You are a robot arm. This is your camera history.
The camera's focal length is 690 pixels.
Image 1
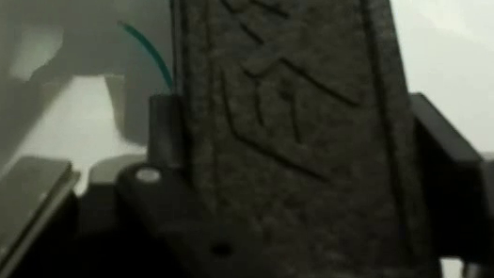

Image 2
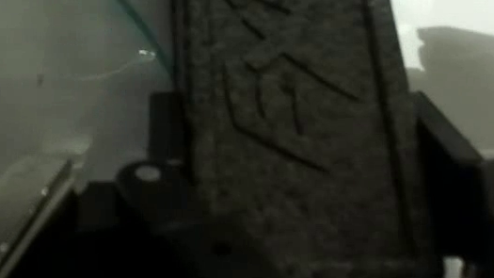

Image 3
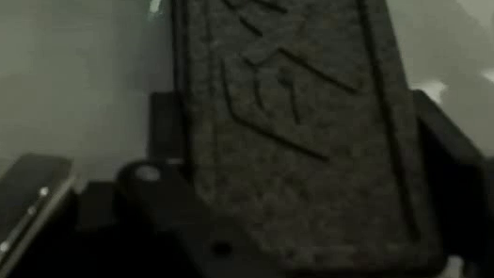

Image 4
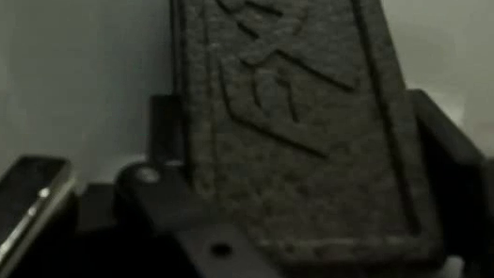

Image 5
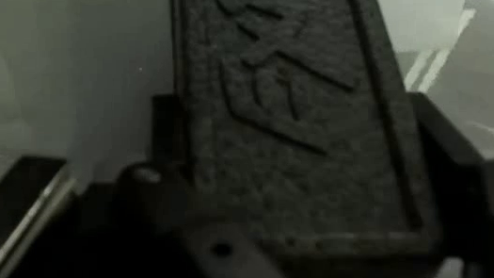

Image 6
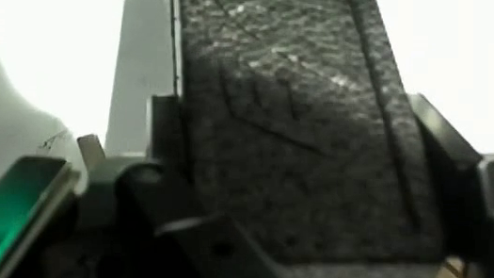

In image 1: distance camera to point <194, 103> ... 141 mm
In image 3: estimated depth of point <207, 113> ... 145 mm
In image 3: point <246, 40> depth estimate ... 154 mm
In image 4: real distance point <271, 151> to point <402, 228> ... 29 mm
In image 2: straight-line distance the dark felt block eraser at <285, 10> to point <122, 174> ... 57 mm
